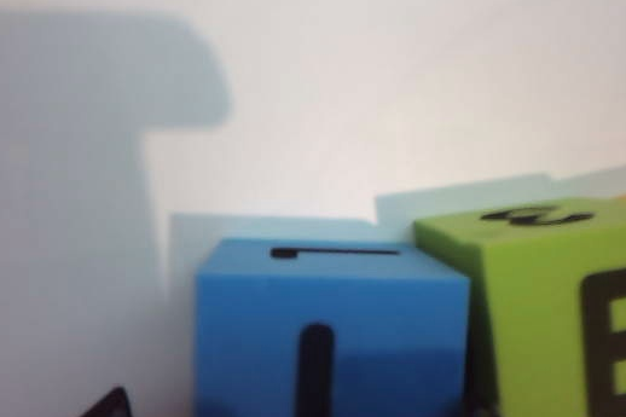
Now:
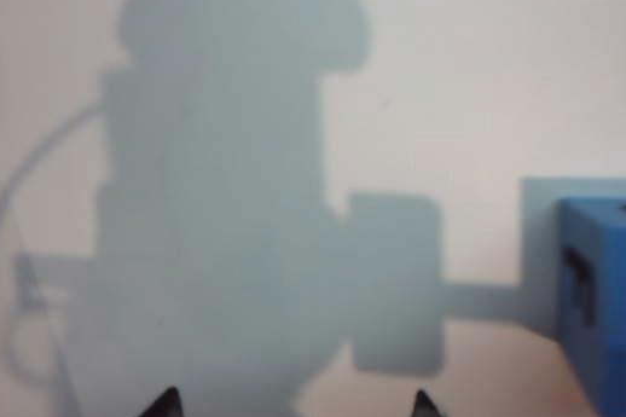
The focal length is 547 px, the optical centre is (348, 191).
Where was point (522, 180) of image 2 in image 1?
[172, 217]
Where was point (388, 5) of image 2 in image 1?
out of view
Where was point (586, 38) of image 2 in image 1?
[245, 40]
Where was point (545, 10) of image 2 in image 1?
[193, 3]
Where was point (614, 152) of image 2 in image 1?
[286, 179]
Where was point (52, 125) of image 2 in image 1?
out of view
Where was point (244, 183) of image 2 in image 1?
out of view
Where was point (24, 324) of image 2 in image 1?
out of view
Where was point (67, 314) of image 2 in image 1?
out of view
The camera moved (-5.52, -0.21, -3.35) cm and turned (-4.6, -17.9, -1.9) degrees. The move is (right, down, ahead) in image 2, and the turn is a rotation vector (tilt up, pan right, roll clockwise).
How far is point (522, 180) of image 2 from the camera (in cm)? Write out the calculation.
Match in image 1: (172, 217)
Lens distortion: small
Corrected for the turn = (172, 217) rotated by (4.6, 17.9, 1.9) degrees = (349, 170)
Disparity in x = 349 − 522 = -173 px
Pixels from centre = 349 − 348 = 1 px
Depth = (focal length × move right − pixels from centre × move ahead) ÷ disparity = (547 × (-5.52) − 1 × (-3.35)) ÷ (-173) = (-3019.44 − (-3.35)) ÷ (-173) = -3016.09 ÷ (-173) = 17.4 cm
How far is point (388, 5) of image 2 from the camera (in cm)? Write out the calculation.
Match in image 1: out of view, so can't triangulate
Depth by eye ≈ 18.1 cm
